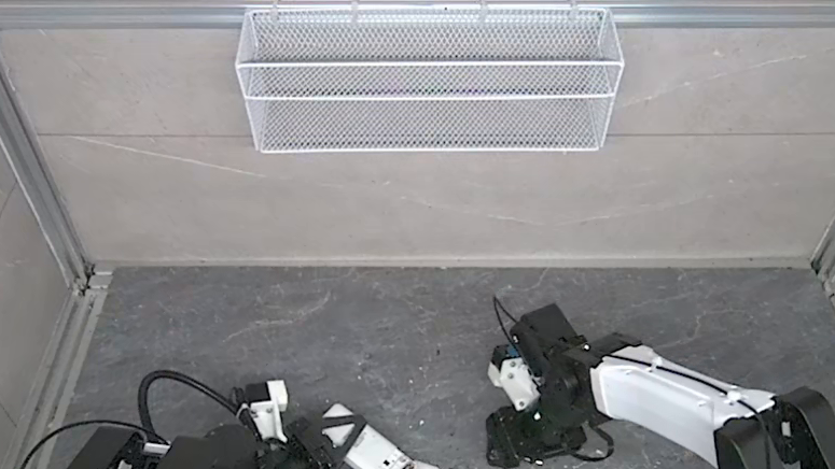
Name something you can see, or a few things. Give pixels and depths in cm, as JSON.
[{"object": "white remote control", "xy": [375, 455], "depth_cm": 94.1}, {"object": "white wire mesh basket", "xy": [551, 87], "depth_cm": 89.9}]
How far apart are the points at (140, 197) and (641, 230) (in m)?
0.76
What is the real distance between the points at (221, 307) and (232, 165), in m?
0.21
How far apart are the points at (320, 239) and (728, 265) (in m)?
0.65
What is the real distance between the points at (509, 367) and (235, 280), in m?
0.48
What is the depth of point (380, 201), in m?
1.17
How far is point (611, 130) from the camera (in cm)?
93.5
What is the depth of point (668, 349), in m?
1.13
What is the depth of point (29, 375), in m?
1.15
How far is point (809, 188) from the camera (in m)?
1.16
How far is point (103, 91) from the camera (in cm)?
102.8
